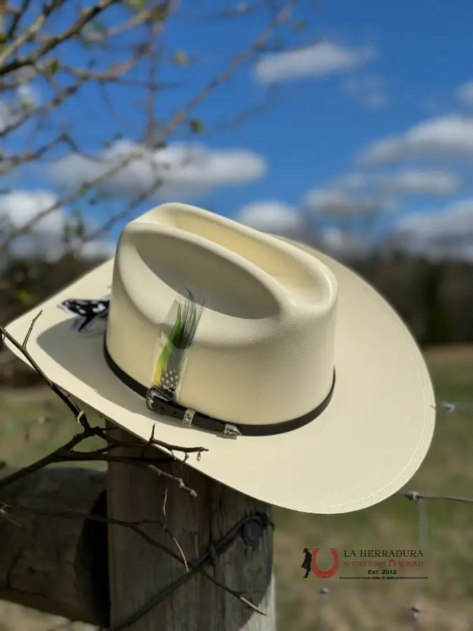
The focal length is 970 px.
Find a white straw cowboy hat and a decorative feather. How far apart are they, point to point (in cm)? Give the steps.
White straw cowboy hat: at (242, 361), depth ≈ 76.8 cm
Decorative feather: at (176, 345), depth ≈ 76.5 cm
Offset in the image plane ≈ 5.3 cm
Depth offset = 76.8 - 76.5 = 0.3 cm
Distance = √(offset in the image plane² + depth offset²) = √(5.3² + 0.3²) = 5.3 cm
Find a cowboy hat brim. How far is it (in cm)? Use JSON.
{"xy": [290, 460], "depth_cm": 79.2}
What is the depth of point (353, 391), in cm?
90.5
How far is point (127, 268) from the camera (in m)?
0.795
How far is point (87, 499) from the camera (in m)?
0.847
